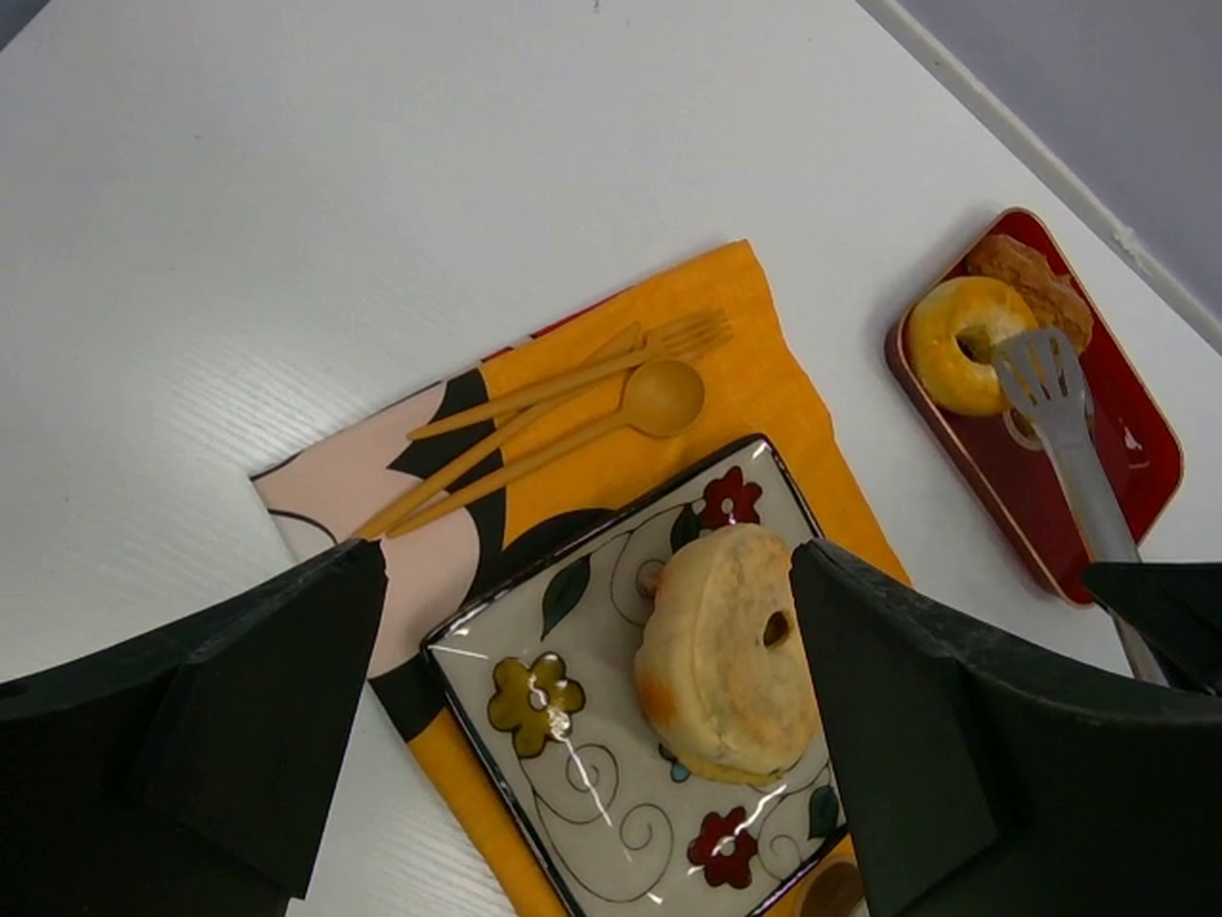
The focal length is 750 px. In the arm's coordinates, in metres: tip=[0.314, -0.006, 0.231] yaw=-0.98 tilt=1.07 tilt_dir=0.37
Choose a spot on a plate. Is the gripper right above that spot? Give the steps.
Plate: pixel (631, 835)
Spot straight below the gripper: (432, 566)
Offset right in the image ≈ 0.096 m
Offset up in the image ≈ -0.131 m
Image right, in the arm's axes = (cos(yaw), sin(yaw)) = (cos(-0.98), sin(-0.98)) = (0.557, -0.830)
Image up, in the arm's axes = (-sin(yaw), cos(yaw)) = (0.830, 0.557)
Move = offset right × image right + offset up × image up = 0.096 × (0.557, -0.830) + (-0.131) × (0.830, 0.557) = (-0.055, -0.153) m
Goal = tip + move = (0.314, -0.006) + (-0.055, -0.153) = (0.259, -0.159) m
Length of the move = √((-0.055)² + (-0.153)²) = 0.163 m
Lined up (within 0.02 m)? 0.163 ≥ 0.02, so no
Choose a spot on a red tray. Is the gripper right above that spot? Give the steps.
Red tray: pixel (1003, 463)
Spot straight below the gripper: (432, 566)
Offset right in the image ≈ 0.365 m
Offset up in the image ≈ 0.065 m
Image right, in the arm's axes = (cos(yaw), sin(yaw)) = (cos(-0.98), sin(-0.98)) = (0.557, -0.830)
Image up, in the arm's axes = (-sin(yaw), cos(yaw)) = (0.830, 0.557)
Move = offset right × image right + offset up × image up = 0.365 × (0.557, -0.830) + 0.065 × (0.830, 0.557) = (0.257, -0.267) m
Goal = tip + move = (0.314, -0.006) + (0.257, -0.267) = (0.571, -0.273) m
Length of the move = √(0.257² + (-0.267)²) = 0.371 m
Lined up (within 0.02 m)? 0.371 ≥ 0.02, so no
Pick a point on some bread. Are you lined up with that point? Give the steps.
Bread: pixel (722, 677)
Spot straight below the gripper: (432, 566)
Offset right in the image ≈ 0.105 m
Offset up in the image ≈ -0.046 m
Image right, in the arm's axes = (cos(yaw), sin(yaw)) = (cos(-0.98), sin(-0.98)) = (0.557, -0.830)
Image up, in the arm's axes = (-sin(yaw), cos(yaw)) = (0.830, 0.557)
Move = offset right × image right + offset up × image up = 0.105 × (0.557, -0.830) + (-0.046) × (0.830, 0.557) = (0.020, -0.113) m
Goal = tip + move = (0.314, -0.006) + (0.020, -0.113) = (0.334, -0.119) m
Length of the move = √(0.020² + (-0.113)²) = 0.115 m
Lined up (within 0.02 m)? 0.115 ≥ 0.02, so no
